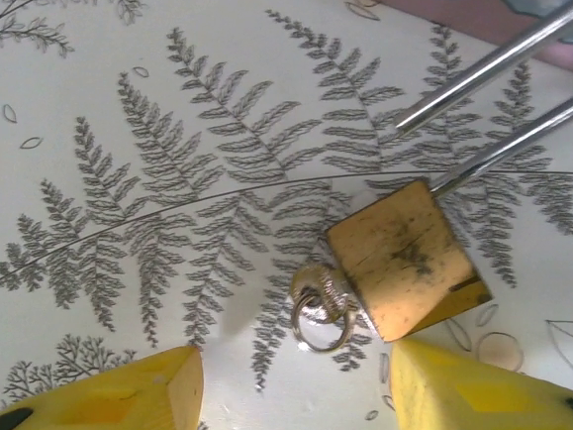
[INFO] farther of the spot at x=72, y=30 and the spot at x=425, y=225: the spot at x=72, y=30
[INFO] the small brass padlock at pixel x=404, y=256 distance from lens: 9.0 cm
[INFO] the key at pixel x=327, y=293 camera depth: 9.8 cm
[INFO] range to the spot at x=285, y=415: 9.5 cm
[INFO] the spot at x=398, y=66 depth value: 10.3 cm
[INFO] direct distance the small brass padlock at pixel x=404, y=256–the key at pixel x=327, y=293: 2.1 cm
